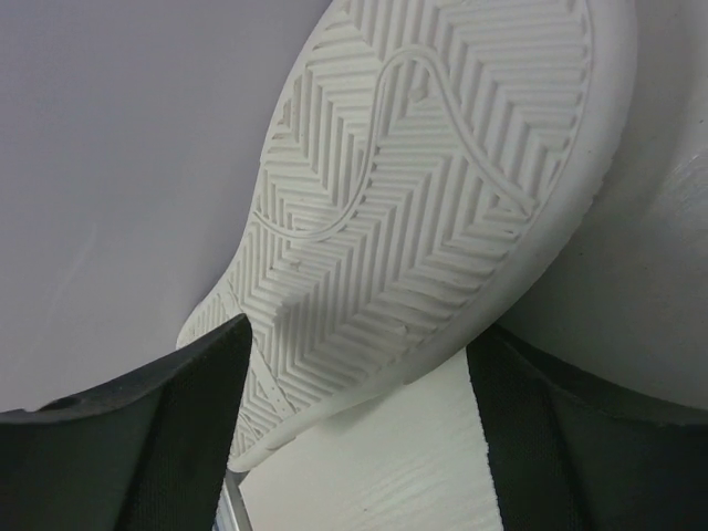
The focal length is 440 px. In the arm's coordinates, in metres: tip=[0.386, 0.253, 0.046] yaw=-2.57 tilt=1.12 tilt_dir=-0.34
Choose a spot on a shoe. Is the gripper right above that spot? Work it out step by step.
Shoe: at (444, 137)
Going straight down, the gripper lands at: (355, 321)
Offset right in the image ~ 0.046 m
Offset up in the image ~ 0.053 m
Image right, in the arm's axes = (cos(yaw), sin(yaw)) = (cos(-2.57), sin(-2.57)) = (-0.841, -0.541)
Image up, in the arm's axes = (-sin(yaw), cos(yaw)) = (0.541, -0.841)
Move = offset right * image right + offset up * image up = 0.046 * (-0.841, -0.541) + 0.053 * (0.541, -0.841) = (-0.010, -0.069) m
New position = tip + move = (0.386, 0.253) + (-0.010, -0.069) = (0.376, 0.184) m
Distance to move = sqrt((-0.010)**2 + (-0.069)**2) = 0.070 m
Lined up (within 0.02 m)? 0.070 >= 0.02, so no
